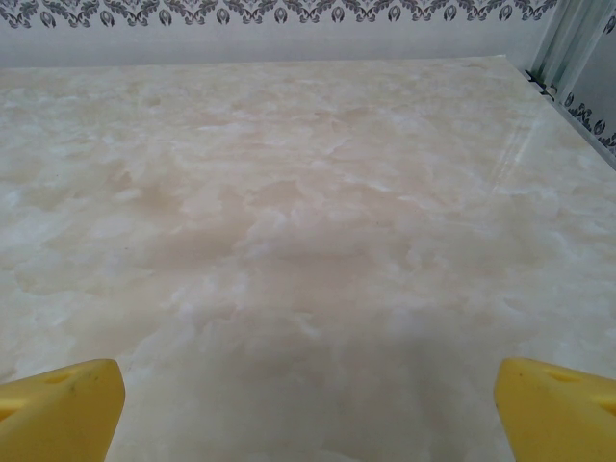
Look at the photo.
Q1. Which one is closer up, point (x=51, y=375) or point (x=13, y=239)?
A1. Point (x=51, y=375)

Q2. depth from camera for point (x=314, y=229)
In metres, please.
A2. 0.240 m

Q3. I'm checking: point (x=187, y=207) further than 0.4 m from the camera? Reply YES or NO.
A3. NO

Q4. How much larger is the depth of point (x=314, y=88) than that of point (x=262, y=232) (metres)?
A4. 0.131 m

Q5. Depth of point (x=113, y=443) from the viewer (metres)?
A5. 0.156 m

